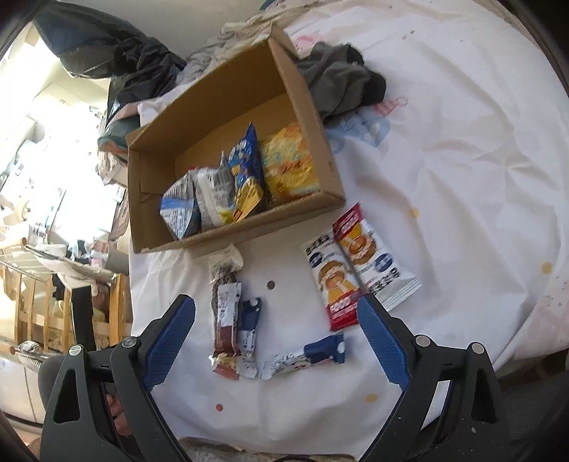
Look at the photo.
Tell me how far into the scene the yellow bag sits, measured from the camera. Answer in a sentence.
In camera coordinates, the yellow bag has a depth of 9.1 inches.

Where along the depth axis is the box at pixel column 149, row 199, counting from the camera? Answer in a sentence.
The estimated depth of the box at pixel column 149, row 199 from the camera is 12.5 inches.

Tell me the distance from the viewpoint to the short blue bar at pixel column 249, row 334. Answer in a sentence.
Along the camera's viewing axis, the short blue bar at pixel column 249, row 334 is 8.6 inches out.

